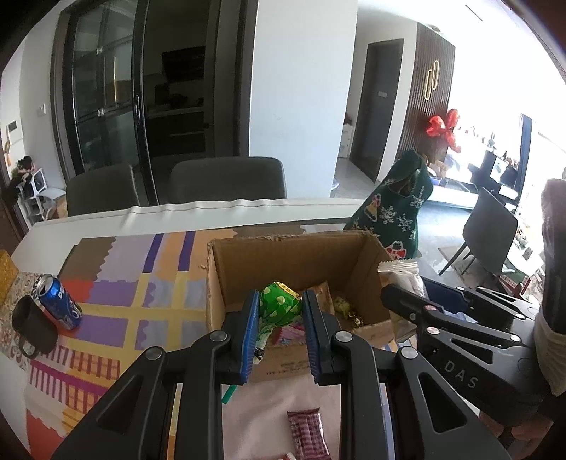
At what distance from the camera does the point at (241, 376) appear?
6.4 centimetres
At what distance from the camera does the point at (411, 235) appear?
38.8 centimetres
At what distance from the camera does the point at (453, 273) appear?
148.8 centimetres
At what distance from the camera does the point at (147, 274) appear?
39.9 centimetres
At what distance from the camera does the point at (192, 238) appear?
49.9 centimetres
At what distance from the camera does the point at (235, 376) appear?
6.4 centimetres
